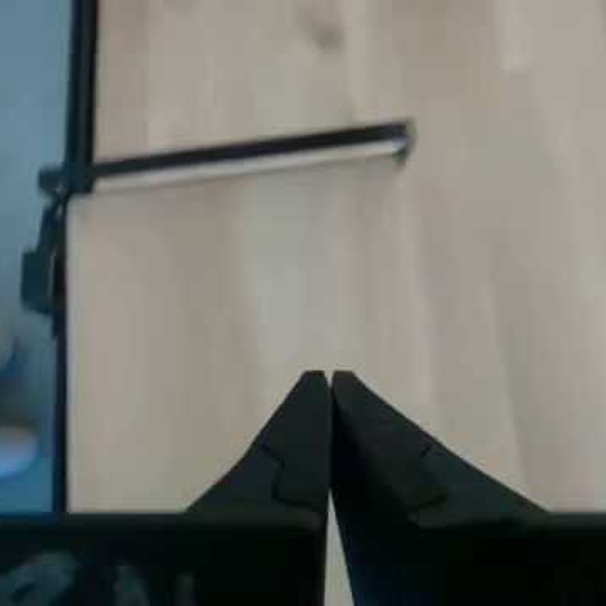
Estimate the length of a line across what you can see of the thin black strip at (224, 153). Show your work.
Real size ≈ 17.2 cm
Edges: (90, 169), (410, 133)
Size in pixels = √((410 - 90)² + (169 - 133)²) = 322 px
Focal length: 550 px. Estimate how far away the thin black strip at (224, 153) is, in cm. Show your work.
Depth = focal length · real size / size in pixels = 550 · 17.2 / 322 = 29.4 cm
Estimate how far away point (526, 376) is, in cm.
42.4
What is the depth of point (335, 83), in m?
0.50
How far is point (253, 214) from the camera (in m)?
0.32
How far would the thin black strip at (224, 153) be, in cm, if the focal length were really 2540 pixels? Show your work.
Depth = focal length · real size / size in pixels = 2540 · 17.2 / 322 = 135.7 cm
